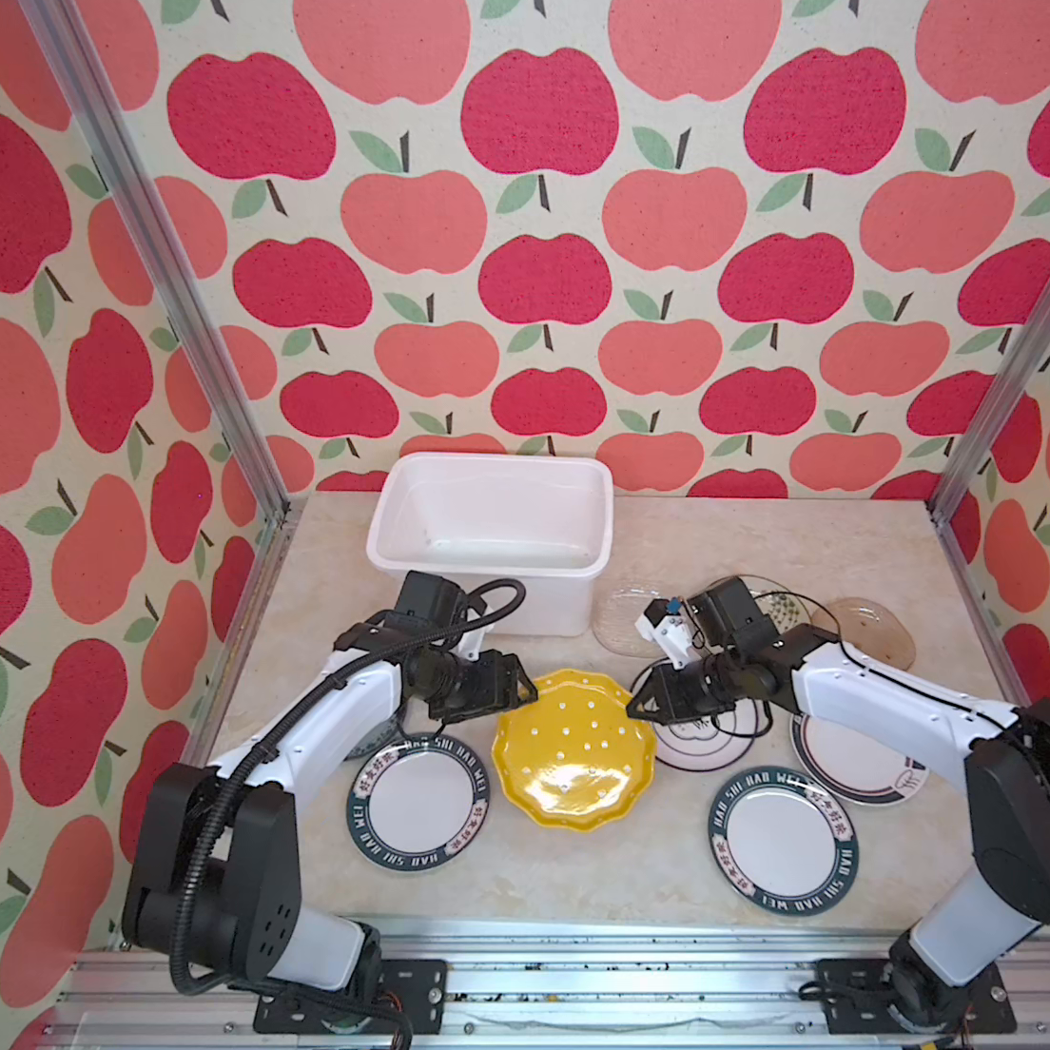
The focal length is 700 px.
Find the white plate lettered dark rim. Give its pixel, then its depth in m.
(782, 836), 0.860 m
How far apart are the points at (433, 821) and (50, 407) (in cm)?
63.3
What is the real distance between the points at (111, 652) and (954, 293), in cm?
120.9
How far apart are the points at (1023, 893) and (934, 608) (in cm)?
68.0
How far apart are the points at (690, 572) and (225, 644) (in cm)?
75.5
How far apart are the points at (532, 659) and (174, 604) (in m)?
0.500
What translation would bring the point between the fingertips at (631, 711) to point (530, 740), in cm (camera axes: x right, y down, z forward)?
-12.4, 2.9, -2.7
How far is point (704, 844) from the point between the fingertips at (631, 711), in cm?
18.3
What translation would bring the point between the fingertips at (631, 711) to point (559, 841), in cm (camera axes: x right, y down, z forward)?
-8.9, 16.2, 0.3
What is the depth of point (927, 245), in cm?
93.1
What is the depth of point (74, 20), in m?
0.729
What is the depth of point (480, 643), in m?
0.809
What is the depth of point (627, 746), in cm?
84.5
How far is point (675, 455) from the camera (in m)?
1.200
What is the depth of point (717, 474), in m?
1.231
